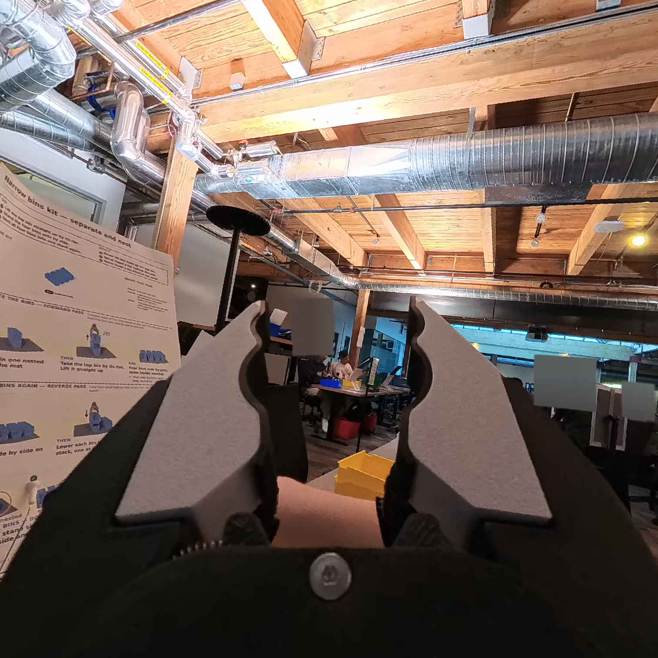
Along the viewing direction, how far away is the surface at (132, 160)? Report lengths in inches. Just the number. 117.2
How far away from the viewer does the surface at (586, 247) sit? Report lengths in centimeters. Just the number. 434.1
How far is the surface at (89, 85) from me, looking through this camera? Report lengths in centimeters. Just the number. 312.1
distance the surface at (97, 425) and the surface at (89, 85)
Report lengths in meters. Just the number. 3.877
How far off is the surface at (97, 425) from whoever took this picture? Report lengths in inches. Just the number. 18.3
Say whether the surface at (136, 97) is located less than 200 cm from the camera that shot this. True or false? false
